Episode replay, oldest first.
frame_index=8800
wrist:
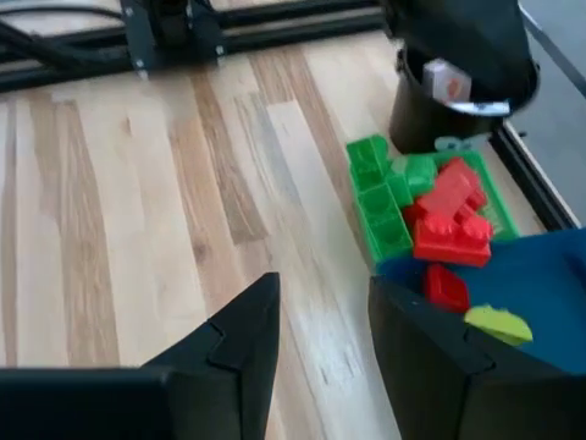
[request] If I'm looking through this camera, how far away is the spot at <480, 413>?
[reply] 0.056 meters
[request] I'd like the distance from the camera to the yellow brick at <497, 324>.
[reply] 0.375 meters
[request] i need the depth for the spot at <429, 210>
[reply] 0.376 meters
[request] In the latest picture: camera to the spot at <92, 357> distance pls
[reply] 0.370 meters
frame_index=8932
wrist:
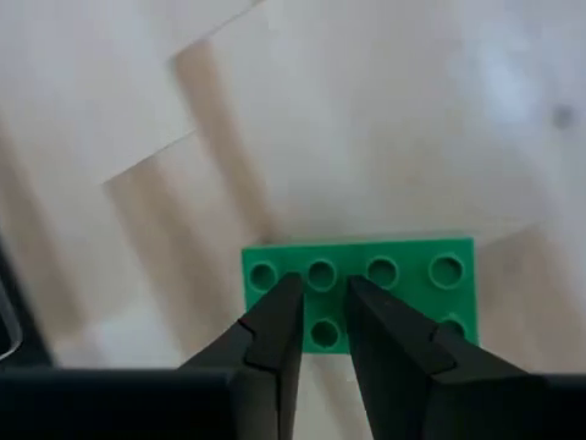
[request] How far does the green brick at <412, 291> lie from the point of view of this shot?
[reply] 0.101 meters
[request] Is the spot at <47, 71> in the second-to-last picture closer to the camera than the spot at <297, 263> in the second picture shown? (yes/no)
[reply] no
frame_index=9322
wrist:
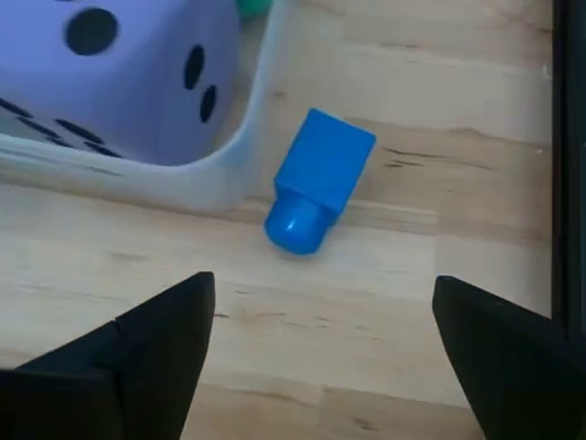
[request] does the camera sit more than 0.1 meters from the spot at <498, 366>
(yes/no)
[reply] no
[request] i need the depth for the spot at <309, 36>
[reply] 0.223 meters
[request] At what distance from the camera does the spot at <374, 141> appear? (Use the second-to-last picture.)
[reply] 0.105 meters
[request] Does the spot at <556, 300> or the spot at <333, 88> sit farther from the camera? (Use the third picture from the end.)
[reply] the spot at <333, 88>
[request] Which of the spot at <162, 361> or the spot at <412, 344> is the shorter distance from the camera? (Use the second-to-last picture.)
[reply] the spot at <412, 344>
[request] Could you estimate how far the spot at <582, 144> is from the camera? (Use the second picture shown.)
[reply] 0.096 meters
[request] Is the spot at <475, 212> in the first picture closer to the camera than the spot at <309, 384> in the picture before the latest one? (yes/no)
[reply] no
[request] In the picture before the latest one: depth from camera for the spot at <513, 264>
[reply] 0.102 meters
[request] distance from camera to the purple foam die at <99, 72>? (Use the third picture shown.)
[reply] 0.121 meters
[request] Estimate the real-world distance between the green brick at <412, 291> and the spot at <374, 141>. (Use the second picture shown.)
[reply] 0.040 meters
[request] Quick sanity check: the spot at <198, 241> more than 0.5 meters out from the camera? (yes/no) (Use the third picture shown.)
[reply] no
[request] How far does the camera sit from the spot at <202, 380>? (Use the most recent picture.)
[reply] 0.180 meters
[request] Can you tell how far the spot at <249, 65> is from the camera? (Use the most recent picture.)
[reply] 0.217 meters
